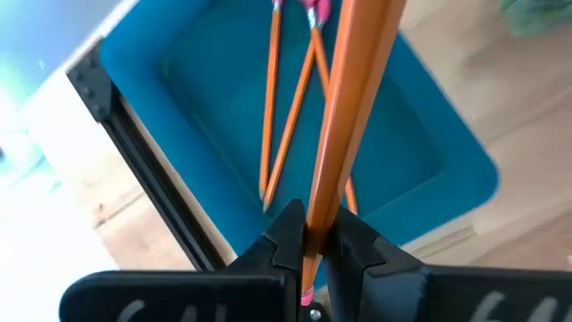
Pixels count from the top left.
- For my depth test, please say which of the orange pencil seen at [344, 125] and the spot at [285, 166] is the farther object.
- The spot at [285, 166], I'd say.
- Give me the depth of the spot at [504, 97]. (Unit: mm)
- Estimated at 225 millimeters.
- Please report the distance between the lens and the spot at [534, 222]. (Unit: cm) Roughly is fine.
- Maybe 24 centimeters.
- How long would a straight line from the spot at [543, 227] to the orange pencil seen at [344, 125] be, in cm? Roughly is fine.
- It comes to 27 centimeters.
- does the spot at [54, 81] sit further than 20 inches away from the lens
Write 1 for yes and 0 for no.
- 0
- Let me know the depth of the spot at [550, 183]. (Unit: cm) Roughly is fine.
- Depth: 23 centimeters.
